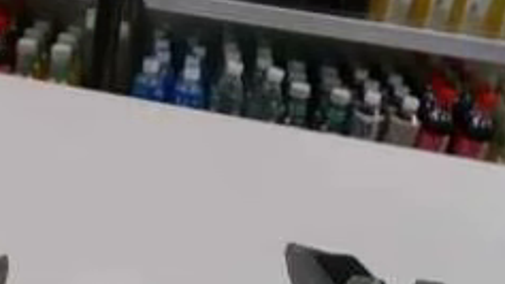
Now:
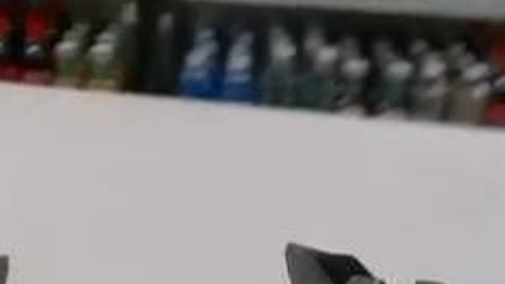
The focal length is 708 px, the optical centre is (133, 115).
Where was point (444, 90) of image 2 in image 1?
[381, 118]
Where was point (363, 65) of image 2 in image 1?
[308, 87]
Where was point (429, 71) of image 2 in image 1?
[369, 99]
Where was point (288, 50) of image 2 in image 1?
[239, 66]
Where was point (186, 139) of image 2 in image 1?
[129, 133]
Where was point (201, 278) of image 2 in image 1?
[129, 253]
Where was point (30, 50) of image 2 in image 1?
out of view
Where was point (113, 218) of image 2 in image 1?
[55, 196]
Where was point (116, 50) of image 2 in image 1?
[73, 51]
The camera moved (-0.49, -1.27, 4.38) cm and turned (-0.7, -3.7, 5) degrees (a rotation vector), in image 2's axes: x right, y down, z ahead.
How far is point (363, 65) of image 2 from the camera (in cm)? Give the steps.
Match in image 1: (308, 87)
Lens distortion: small
With the camera's turn undone = (308, 87) rotated by (0.7, 3.7, -5) degrees = (354, 60)
Shift in x = 354 − 363 = -9 px, too small to triangulate
Depth by eye ≈ 133.0 cm
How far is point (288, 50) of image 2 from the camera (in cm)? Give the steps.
Match in image 1: (239, 66)
Lens distortion: small
With the camera's turn undone = (239, 66) rotated by (0.7, 3.7, -5) degrees = (281, 46)
Shift in x = 281 − 288 = -7 px, too small to triangulate
Depth by eye ≈ 135.0 cm
